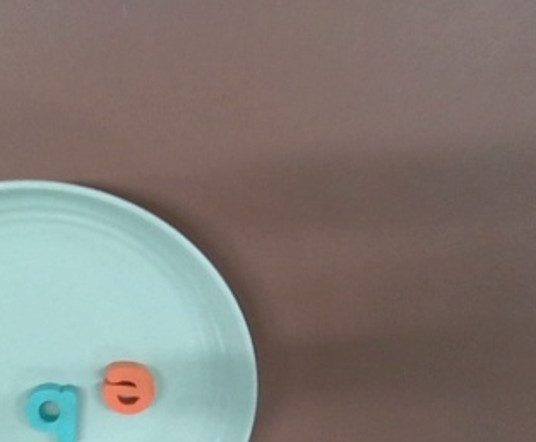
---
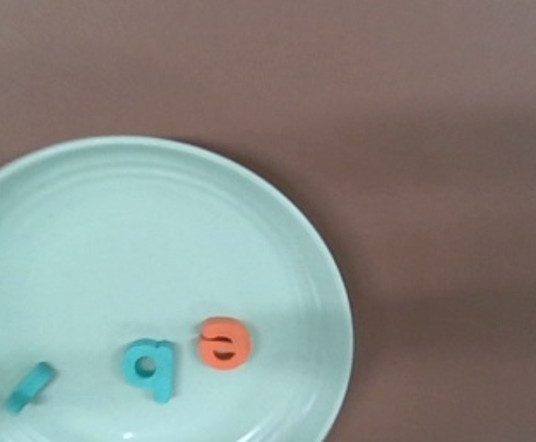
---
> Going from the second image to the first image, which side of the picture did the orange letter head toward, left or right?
left
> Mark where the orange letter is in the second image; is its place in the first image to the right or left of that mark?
left
